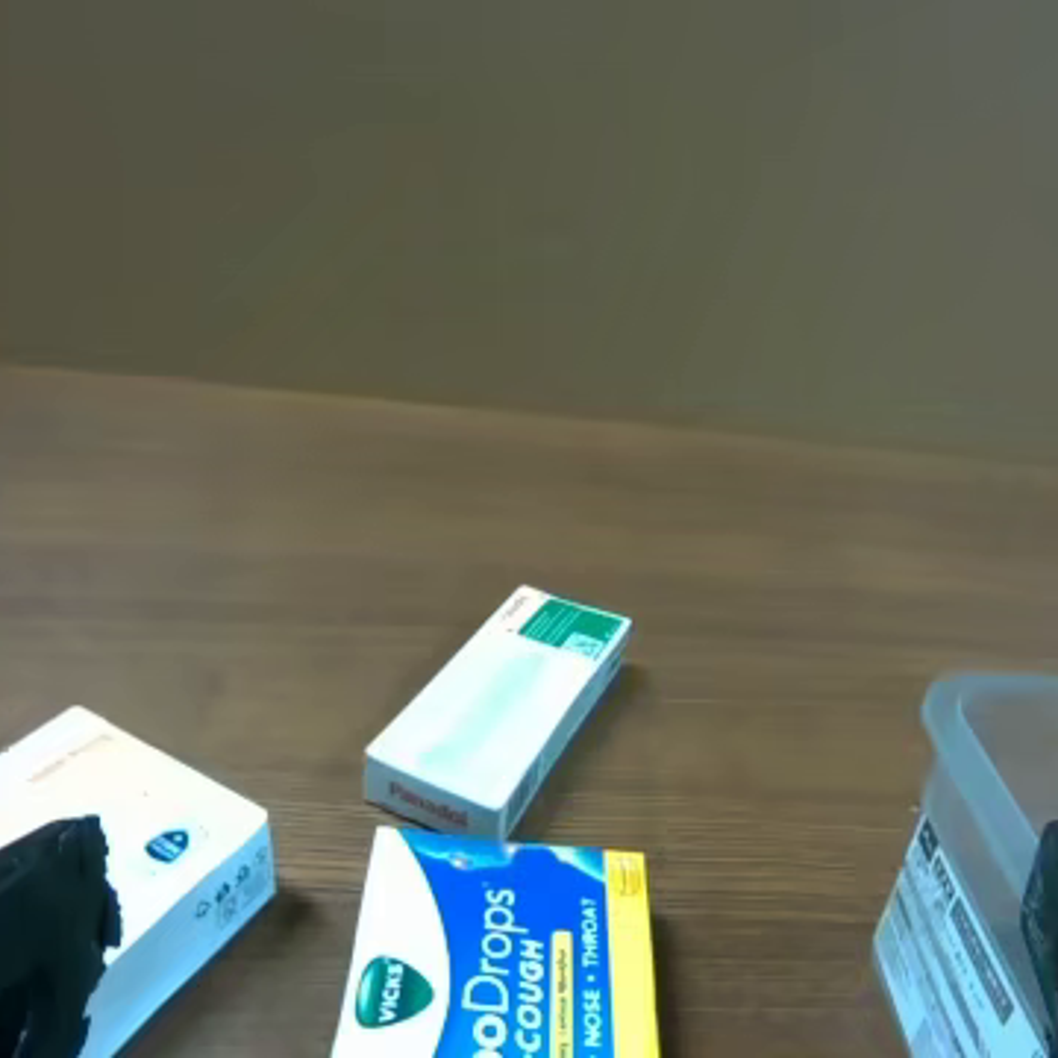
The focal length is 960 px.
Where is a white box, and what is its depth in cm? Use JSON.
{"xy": [459, 762], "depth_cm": 30.5}
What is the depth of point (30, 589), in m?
0.39
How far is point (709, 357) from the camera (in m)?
0.61
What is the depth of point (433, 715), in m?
0.32
